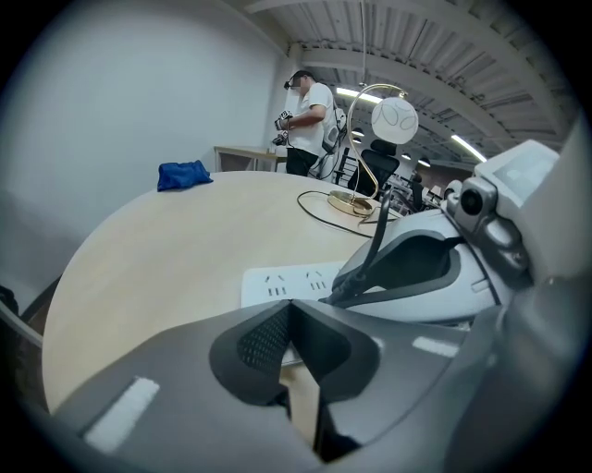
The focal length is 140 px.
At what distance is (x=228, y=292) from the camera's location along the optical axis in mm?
129

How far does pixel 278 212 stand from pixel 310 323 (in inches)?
9.90

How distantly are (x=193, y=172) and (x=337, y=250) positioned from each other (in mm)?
406

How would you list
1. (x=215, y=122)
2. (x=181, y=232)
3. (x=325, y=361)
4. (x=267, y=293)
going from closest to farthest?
(x=325, y=361) < (x=267, y=293) < (x=181, y=232) < (x=215, y=122)

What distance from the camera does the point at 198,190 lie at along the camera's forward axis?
12.25 inches

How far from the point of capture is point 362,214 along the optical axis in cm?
39.2

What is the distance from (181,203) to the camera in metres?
0.25

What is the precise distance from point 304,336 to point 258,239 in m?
0.15

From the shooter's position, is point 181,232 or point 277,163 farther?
point 277,163

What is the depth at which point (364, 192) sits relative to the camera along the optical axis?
1.43 m

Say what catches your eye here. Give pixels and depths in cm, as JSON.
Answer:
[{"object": "white power strip", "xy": [278, 285], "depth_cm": 11.7}]

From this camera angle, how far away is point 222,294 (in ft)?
0.41

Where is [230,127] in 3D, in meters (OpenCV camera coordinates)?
(-0.812, -1.358, 1.427)

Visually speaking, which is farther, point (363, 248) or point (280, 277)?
point (280, 277)

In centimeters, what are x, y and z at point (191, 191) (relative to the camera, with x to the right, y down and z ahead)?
(-26.2, -10.9, 30.1)

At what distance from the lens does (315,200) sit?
1.372 ft

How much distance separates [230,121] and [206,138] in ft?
1.35

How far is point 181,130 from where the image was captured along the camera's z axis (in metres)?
0.94
